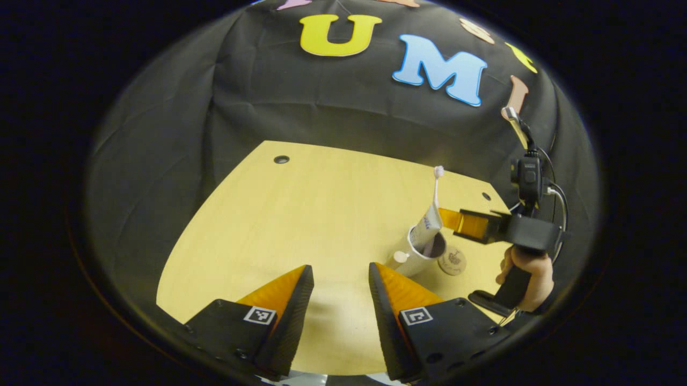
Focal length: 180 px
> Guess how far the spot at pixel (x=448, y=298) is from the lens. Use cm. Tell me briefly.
Estimated at 22.6 cm.
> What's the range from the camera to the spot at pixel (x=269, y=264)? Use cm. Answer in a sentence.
I'd estimate 26.5 cm.
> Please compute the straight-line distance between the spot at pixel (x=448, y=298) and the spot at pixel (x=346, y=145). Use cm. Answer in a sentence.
I get 73.5 cm.
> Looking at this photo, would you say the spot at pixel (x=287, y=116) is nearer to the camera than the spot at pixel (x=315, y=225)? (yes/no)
No.
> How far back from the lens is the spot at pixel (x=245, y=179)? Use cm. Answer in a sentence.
Its depth is about 44.4 cm.
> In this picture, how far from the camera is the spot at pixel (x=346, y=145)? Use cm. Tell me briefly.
74.1 cm, roughly.
